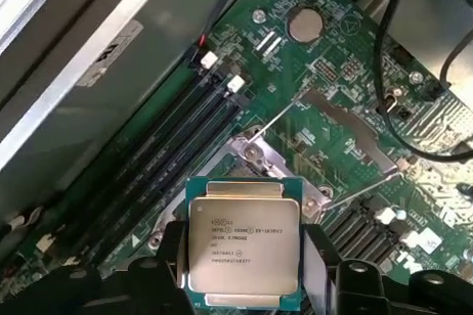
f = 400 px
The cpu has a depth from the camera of 14.2 cm.
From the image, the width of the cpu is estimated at 4.0 cm.
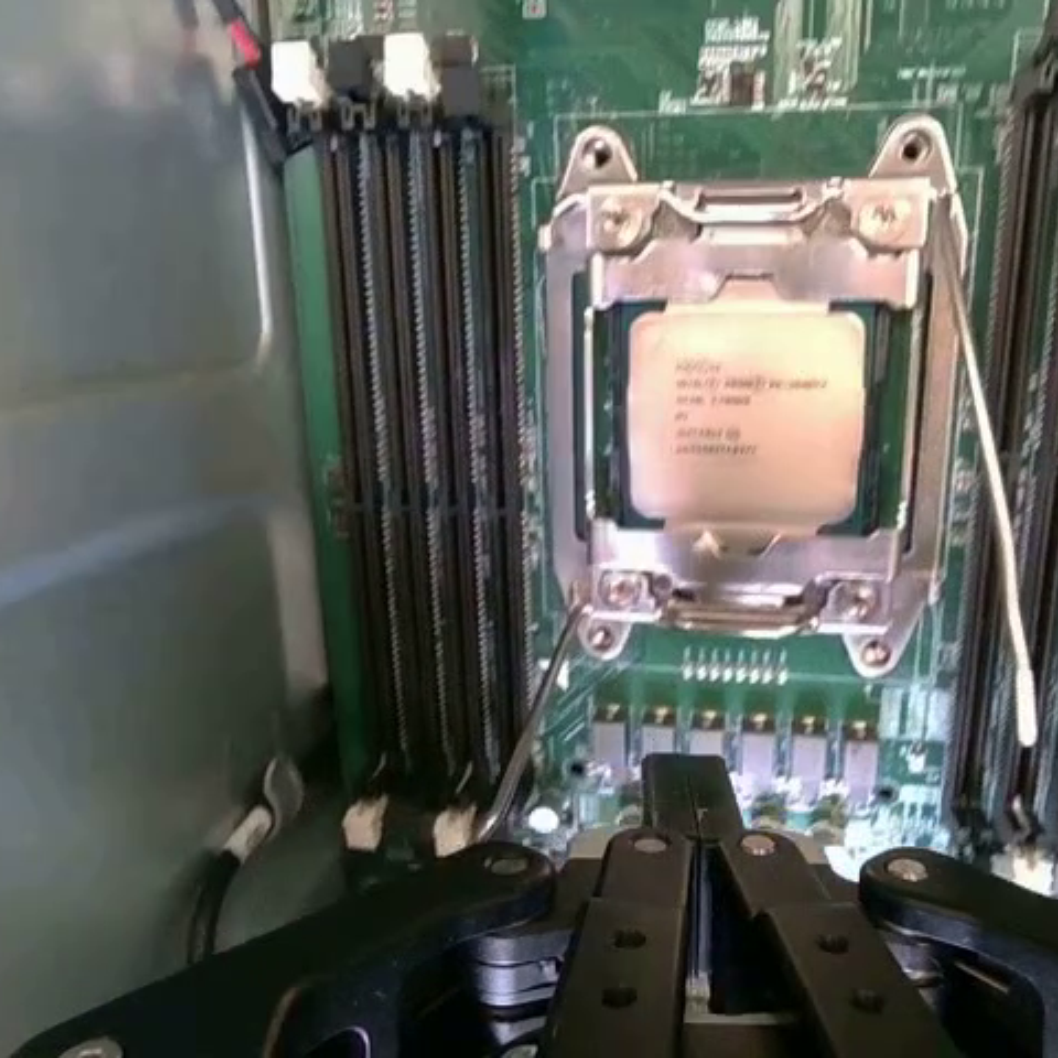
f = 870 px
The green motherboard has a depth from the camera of 15.1 cm.
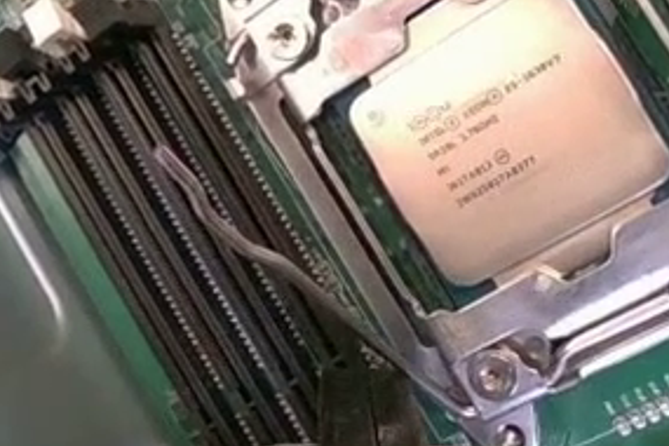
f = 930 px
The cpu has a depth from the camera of 15.2 cm.
